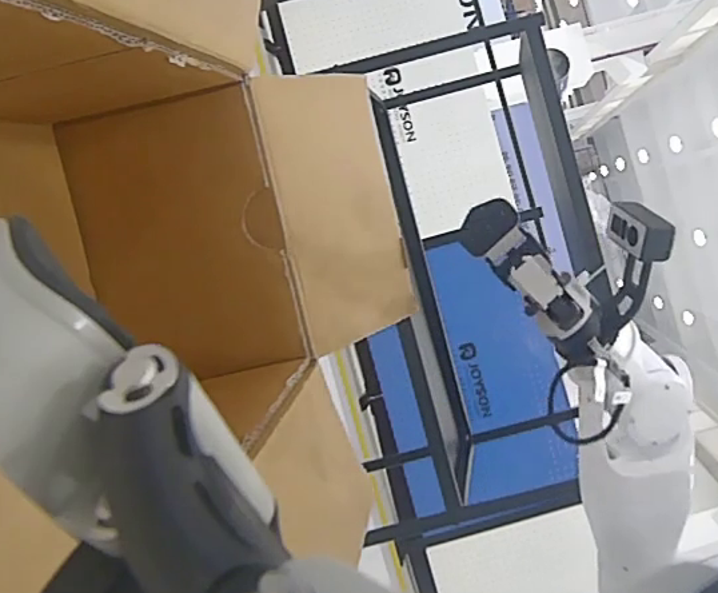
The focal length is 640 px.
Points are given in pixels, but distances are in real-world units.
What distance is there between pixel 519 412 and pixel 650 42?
4.282 meters

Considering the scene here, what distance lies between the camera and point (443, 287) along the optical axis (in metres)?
3.325

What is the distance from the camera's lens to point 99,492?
93 millimetres

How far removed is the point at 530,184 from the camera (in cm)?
312.0

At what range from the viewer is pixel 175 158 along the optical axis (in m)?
0.497

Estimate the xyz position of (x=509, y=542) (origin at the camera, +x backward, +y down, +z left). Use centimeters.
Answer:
(-331.0, 123.6, -75.0)

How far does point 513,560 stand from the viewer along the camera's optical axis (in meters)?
3.314

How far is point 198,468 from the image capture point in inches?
3.34

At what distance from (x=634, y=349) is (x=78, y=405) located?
0.558 metres

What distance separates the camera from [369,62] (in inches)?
42.19

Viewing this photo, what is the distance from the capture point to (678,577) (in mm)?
62

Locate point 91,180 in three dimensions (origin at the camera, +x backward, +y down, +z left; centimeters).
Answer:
(-51.3, -8.7, 19.6)

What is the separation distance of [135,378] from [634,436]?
0.579 metres

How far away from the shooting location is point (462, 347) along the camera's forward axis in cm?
332.6

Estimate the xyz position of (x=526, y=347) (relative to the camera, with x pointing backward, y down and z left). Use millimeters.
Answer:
(-3241, 272, -843)

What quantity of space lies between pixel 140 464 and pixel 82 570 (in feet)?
0.083
